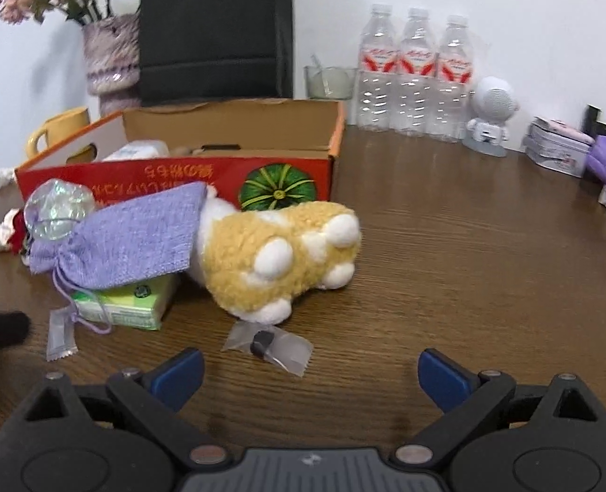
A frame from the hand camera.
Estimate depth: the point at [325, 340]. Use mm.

199 mm

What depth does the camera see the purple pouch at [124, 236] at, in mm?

195 mm

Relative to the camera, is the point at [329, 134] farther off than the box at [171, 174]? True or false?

True

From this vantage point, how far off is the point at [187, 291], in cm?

23.2 cm

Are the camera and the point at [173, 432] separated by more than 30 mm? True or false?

True

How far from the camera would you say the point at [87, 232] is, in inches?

8.0 in

